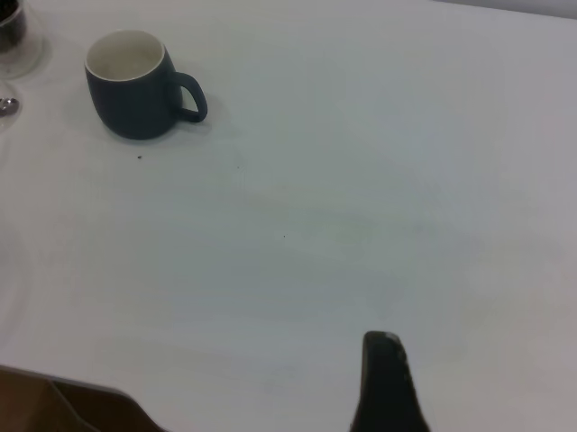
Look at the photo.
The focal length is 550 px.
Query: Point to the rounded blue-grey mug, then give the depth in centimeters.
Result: (136, 90), 54.2 centimetres
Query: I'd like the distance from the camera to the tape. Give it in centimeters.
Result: No tape in view, so I can't say.
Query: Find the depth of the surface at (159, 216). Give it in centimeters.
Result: The distance between the lens and the surface at (159, 216) is 55.6 centimetres.
